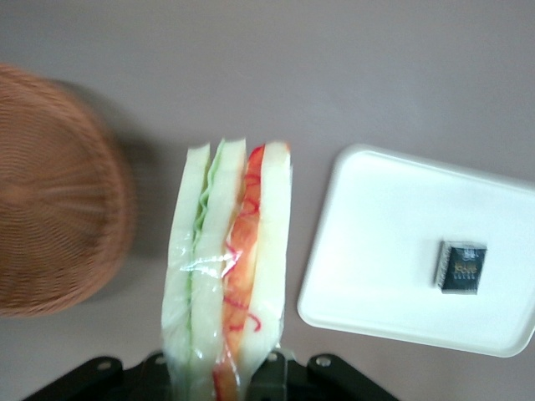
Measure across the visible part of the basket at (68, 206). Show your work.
Physical span ≈ 25.2 cm
Edges: (67, 93), (67, 307)
Apparent span = 307 - 93 = 214 px
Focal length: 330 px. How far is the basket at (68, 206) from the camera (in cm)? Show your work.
Depth = focal length × physical span / apparent span = 330 × 25.2 / 214 = 38.9 cm
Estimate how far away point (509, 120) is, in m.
0.429
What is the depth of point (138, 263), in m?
0.444
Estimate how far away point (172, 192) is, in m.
0.423
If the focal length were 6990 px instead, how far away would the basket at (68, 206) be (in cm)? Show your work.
Depth = focal length × physical span / apparent span = 6990 × 25.2 / 214 = 823.1 cm
